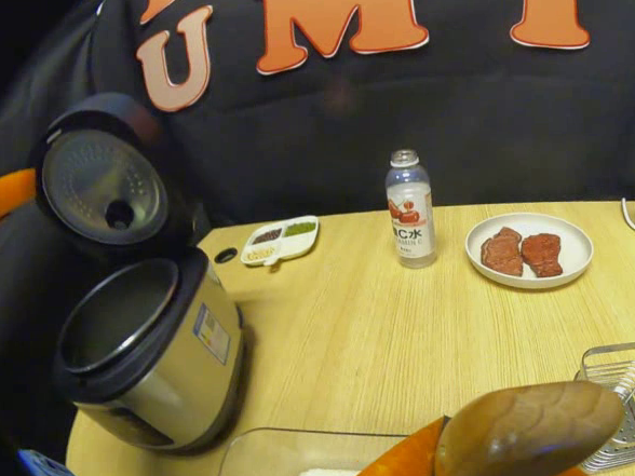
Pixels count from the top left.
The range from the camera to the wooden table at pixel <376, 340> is 41.5 centimetres.
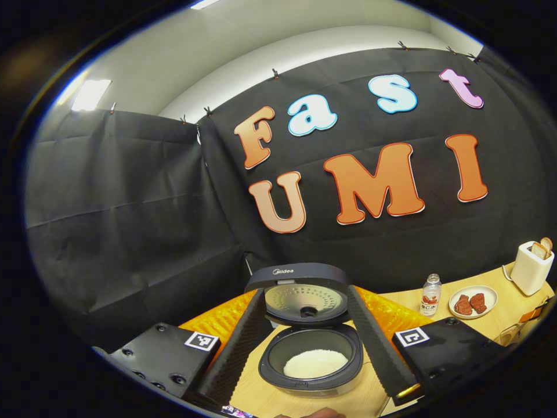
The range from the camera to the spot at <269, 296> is 34.3 centimetres.
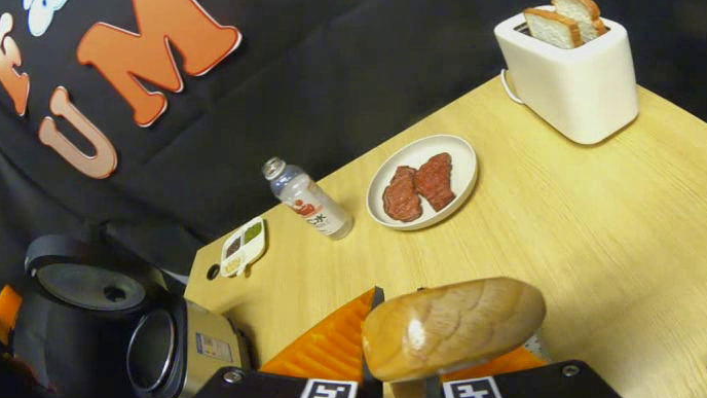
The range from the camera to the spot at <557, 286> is 30.4 centimetres.
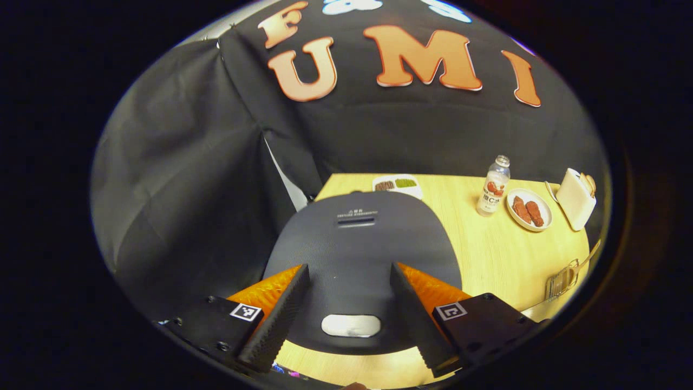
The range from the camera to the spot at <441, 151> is 52.1 centimetres.
